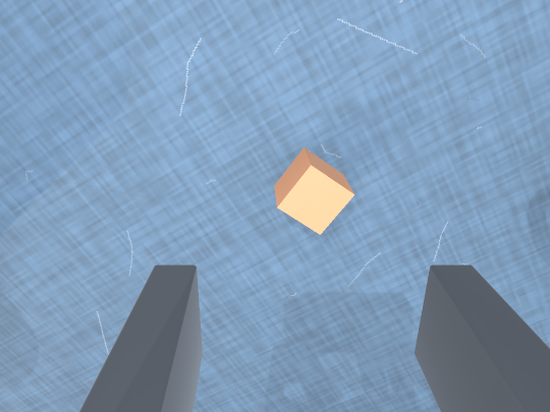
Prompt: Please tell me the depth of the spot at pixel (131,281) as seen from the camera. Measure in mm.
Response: 246mm

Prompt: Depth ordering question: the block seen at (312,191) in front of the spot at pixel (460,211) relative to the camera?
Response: yes

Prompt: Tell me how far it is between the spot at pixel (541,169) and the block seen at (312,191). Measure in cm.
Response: 12.9cm

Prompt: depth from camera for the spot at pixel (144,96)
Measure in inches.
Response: 7.9in

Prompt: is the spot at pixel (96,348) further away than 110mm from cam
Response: yes

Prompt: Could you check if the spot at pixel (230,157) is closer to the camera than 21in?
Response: yes

